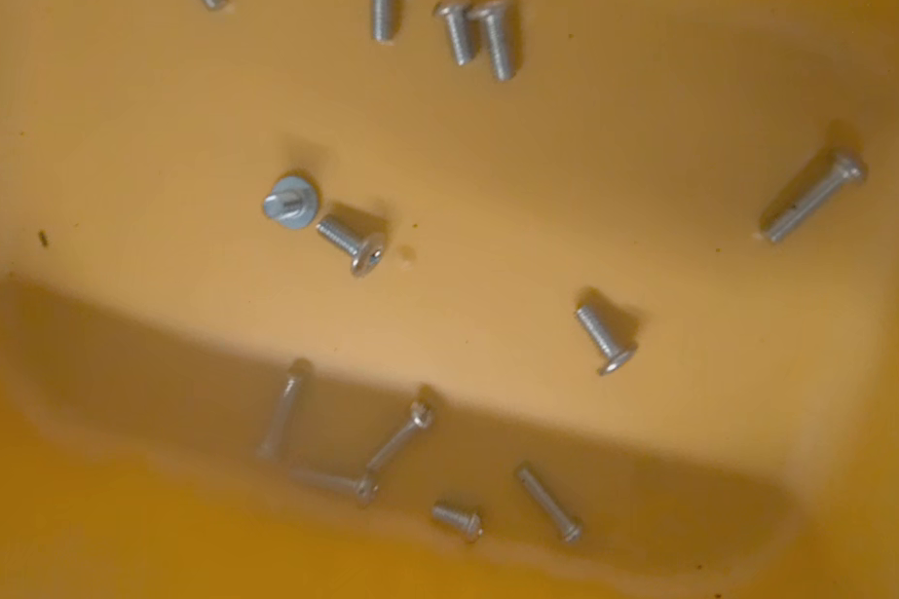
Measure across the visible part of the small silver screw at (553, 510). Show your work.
Real size ~ 2.4 cm
Edges: (515, 469), (578, 538)
Size in pixels = sqrt((578 - 515)**2 + (538 - 469)**2) = 93 px
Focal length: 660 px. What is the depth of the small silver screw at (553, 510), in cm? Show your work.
Depth = focal length * real size / size in pixels = 660 * 2.4 / 93 = 17.0 cm
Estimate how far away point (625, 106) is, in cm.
15.3
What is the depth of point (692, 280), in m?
0.160
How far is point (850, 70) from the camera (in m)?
0.146
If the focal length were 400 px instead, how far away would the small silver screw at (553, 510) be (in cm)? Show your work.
Depth = focal length * real size / size in pixels = 400 * 2.4 / 93 = 10.3 cm
